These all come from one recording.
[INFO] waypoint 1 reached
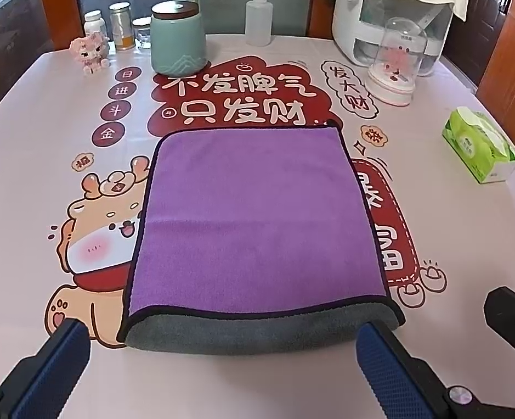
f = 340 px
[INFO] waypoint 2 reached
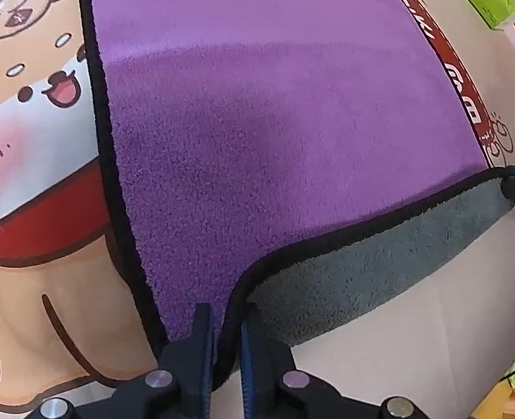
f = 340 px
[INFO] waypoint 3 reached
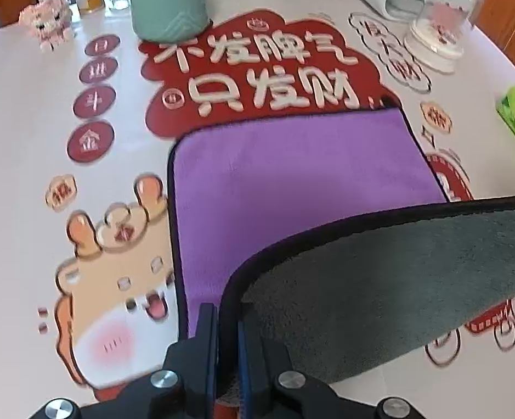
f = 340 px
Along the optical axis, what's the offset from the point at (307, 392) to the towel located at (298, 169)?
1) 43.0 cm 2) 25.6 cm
2)
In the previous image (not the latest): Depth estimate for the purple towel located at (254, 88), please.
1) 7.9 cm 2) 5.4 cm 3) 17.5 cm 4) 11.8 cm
3)
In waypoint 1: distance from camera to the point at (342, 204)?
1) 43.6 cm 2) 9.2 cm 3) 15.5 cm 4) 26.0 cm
1)
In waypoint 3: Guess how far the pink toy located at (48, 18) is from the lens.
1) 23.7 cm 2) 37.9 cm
2)
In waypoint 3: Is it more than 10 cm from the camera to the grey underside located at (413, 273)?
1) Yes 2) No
1)
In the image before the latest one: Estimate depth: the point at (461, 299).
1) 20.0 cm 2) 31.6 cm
1)
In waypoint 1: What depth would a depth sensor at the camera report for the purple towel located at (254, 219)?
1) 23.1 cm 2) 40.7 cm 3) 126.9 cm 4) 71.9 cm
2)
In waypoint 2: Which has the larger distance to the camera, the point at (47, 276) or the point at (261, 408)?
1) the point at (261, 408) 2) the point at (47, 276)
2)
